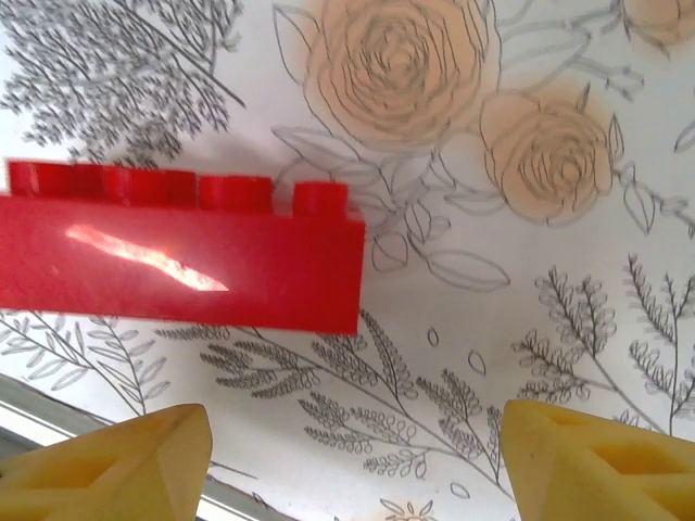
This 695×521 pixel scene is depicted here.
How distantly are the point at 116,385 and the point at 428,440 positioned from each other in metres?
0.079

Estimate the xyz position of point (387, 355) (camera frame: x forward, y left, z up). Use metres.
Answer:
(0.103, -0.009, -0.023)

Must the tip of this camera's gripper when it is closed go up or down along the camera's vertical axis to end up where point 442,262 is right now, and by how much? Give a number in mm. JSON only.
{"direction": "up", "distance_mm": 35}

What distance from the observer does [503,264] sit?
98 millimetres

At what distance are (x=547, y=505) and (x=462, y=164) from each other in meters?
0.068

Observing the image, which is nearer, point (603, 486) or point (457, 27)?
point (603, 486)

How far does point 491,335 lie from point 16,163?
103 mm

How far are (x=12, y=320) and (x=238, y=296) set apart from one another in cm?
6.4

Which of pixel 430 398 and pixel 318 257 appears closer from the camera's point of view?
pixel 318 257

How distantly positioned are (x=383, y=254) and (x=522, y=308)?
3.6cm

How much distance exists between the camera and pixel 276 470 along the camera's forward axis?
109mm

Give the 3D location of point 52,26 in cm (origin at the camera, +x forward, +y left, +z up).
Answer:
(8.8, 6.2, 4.9)

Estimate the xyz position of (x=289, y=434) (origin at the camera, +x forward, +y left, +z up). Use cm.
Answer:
(10.6, 1.5, -4.4)

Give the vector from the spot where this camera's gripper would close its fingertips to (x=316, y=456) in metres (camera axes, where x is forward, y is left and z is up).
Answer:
(0.014, 0.010, -0.015)

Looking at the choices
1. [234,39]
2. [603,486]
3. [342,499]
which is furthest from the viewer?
[342,499]

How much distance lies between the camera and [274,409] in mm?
105

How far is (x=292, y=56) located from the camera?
89 mm

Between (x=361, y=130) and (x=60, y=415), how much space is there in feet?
0.331

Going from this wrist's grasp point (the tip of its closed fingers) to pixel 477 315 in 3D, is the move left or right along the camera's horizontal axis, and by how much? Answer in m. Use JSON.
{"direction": "right", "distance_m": 0.029}

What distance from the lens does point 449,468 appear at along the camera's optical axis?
4.29 inches

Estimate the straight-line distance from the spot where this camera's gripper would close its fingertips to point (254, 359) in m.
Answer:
0.029

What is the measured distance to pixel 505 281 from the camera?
99 millimetres

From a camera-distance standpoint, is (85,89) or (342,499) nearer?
(85,89)

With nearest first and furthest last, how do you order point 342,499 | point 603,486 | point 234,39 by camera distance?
point 603,486 → point 234,39 → point 342,499

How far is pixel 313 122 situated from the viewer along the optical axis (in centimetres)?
9.2

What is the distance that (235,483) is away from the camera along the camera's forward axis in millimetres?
109

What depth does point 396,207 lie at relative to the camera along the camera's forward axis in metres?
0.096
